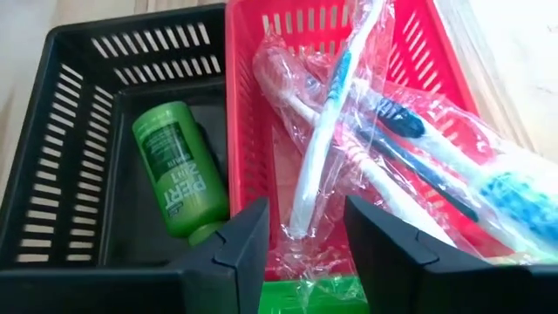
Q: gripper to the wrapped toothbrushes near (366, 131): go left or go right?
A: Right.
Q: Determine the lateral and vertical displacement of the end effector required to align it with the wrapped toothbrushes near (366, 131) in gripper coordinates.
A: Right 2.7 cm, then up 2.1 cm.
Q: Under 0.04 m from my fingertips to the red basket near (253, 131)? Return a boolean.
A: False
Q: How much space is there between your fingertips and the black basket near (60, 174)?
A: 14.3 cm.
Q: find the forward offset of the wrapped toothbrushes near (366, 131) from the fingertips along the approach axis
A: 3.1 cm.
